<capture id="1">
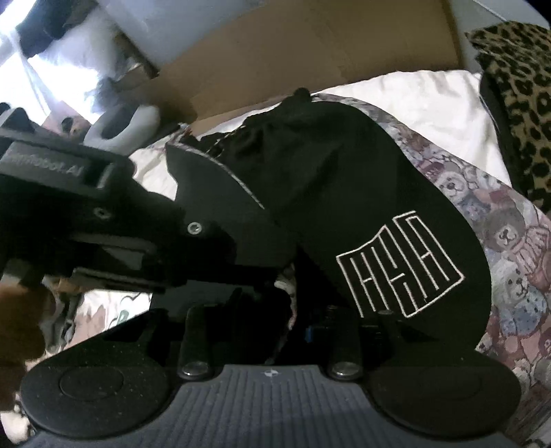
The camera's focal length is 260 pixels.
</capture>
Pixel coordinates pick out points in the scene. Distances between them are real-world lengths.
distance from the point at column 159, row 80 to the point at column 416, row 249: 32.0 inches.
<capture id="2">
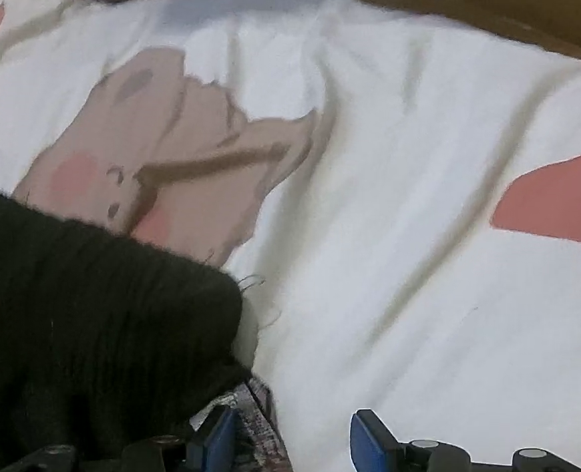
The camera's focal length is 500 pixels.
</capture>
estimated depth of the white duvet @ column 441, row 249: 7.5 inches.
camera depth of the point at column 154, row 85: 11.9 inches.
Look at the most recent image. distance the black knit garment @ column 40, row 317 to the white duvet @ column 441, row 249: 5.9 inches.
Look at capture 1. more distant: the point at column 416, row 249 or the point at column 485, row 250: The point at column 416, row 249.
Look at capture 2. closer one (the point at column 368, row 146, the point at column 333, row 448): The point at column 333, row 448.
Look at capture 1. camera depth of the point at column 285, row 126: 14.0 inches.
